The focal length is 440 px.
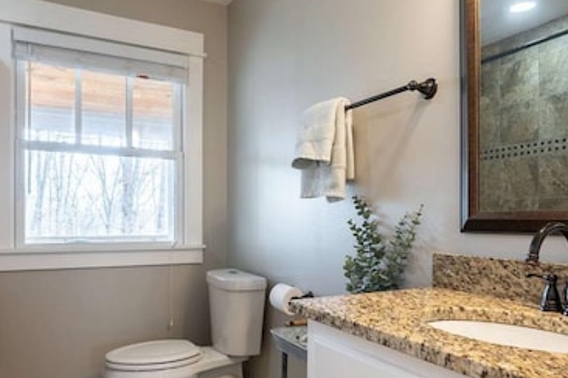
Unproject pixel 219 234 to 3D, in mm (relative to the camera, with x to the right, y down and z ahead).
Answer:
(-404, 290, 2719)

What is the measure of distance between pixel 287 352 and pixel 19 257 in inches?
59.5

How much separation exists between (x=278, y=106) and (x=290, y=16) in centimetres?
42

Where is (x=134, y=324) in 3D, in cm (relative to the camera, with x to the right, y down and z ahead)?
(-85, 77, 242)

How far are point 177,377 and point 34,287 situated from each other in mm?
903

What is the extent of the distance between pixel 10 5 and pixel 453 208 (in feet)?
7.49

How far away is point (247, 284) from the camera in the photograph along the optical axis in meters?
2.18

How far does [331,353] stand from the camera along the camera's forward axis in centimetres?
101

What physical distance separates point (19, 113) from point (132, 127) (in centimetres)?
57

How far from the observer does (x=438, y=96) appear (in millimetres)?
1377

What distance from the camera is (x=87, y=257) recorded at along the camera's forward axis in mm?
2326

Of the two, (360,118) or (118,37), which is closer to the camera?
(360,118)

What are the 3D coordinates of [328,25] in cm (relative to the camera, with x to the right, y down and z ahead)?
(18, -68, 189)

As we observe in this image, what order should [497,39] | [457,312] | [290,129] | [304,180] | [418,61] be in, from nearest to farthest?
[457,312], [497,39], [418,61], [304,180], [290,129]

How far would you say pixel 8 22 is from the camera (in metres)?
2.19

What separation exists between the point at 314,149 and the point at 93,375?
69.1 inches

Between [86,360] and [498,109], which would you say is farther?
[86,360]

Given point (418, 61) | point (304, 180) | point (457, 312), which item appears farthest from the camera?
point (304, 180)

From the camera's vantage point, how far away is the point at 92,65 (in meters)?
2.41

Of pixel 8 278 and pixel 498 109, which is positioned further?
pixel 8 278

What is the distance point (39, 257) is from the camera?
7.26ft

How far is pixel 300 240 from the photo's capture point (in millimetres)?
2009

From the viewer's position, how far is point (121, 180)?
8.19 feet
